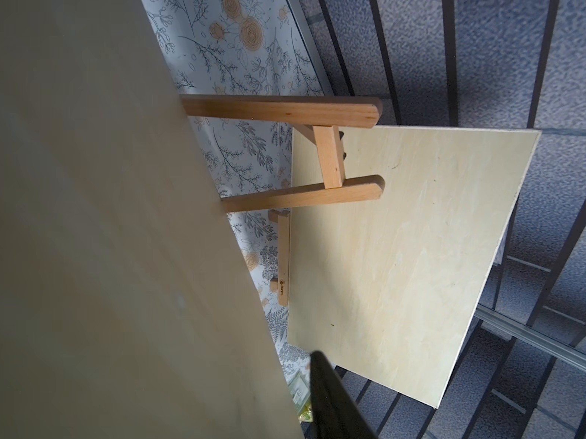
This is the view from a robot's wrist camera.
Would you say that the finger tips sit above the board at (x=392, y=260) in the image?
No

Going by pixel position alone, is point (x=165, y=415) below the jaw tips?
Yes

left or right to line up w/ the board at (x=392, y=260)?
Right

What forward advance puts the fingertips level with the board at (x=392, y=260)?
Approx. 262 millimeters

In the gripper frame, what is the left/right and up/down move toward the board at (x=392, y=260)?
194 millimeters right; 141 millimeters down

